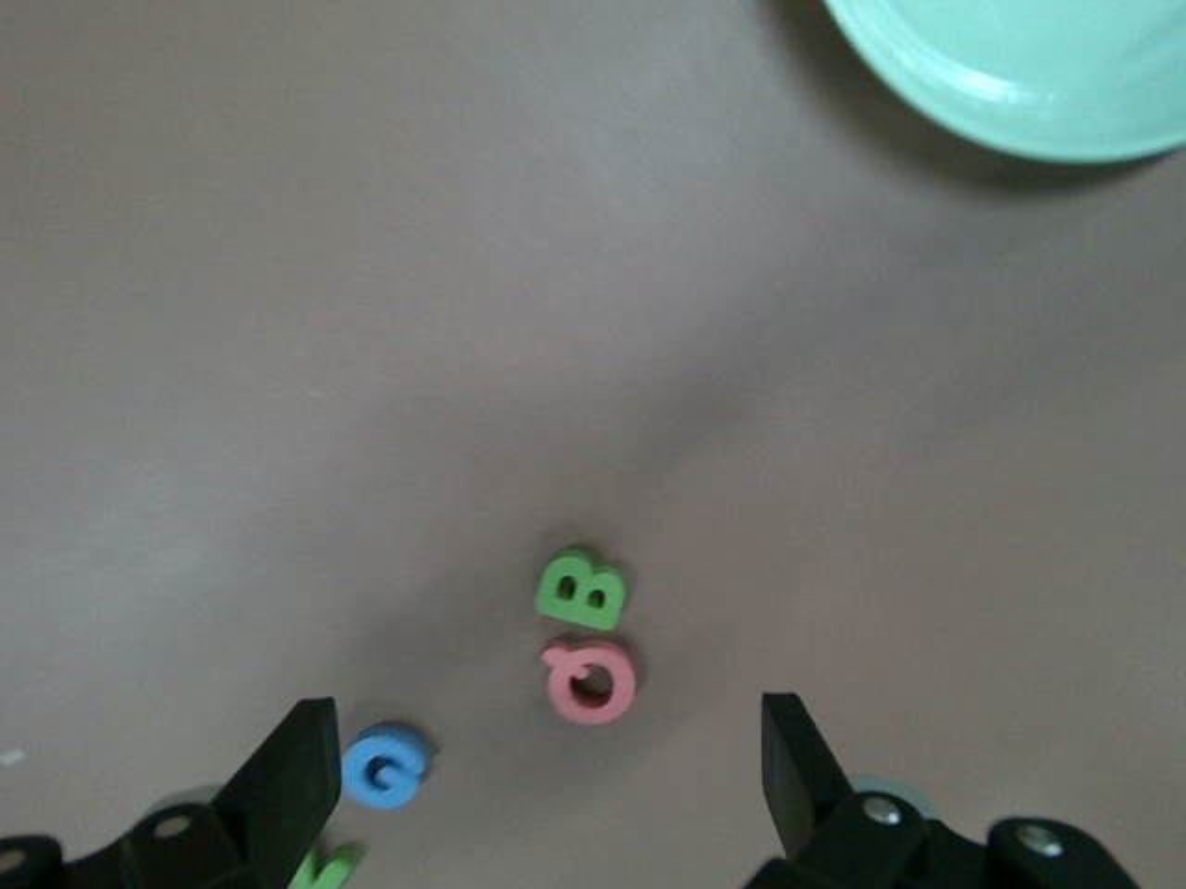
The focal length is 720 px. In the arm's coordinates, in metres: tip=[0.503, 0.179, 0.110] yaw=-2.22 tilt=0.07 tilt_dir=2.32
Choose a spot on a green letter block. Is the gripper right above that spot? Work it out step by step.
Green letter block: at (579, 591)
Going straight down, the gripper lands at: (568, 559)
Gap right in the picture ≈ 0.004 m
Gap up in the picture ≈ -0.012 m
Picture right, in the arm's axes = (cos(yaw), sin(yaw)) = (cos(-2.22), sin(-2.22)) = (-0.605, -0.797)
Picture up, in the arm's axes = (-sin(yaw), cos(yaw)) = (0.797, -0.605)
Move = gap right × picture right + gap up × picture up = 0.004 × (-0.605, -0.797) + (-0.012) × (0.797, -0.605) = (-0.012, 0.004) m
New position = tip + move = (0.503, 0.179) + (-0.012, 0.004) = (0.491, 0.183) m
Distance to move = √((-0.012)² + 0.004²) = 0.013 m
Lined up (within 0.02 m)? 0.013 < 0.02, so yes
